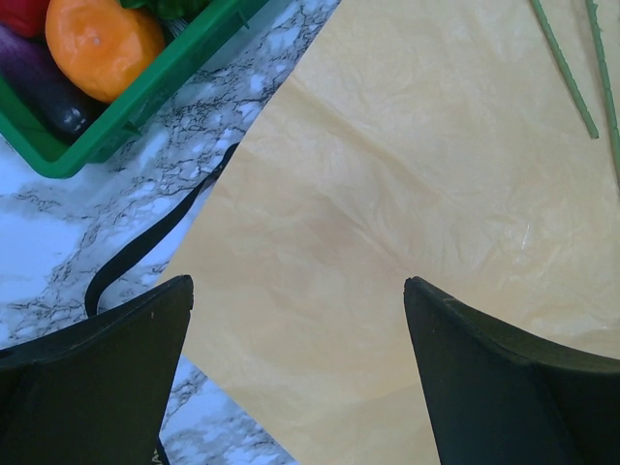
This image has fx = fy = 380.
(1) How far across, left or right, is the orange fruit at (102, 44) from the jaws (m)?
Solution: left by 0.141 metres
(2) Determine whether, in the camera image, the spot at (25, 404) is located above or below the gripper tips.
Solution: below
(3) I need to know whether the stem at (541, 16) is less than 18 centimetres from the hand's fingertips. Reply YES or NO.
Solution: NO
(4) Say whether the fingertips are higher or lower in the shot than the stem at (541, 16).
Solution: lower
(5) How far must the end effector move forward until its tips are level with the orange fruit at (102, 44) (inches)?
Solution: roughly 7.5 inches
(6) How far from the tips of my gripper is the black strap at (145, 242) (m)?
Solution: roughly 0.233 metres
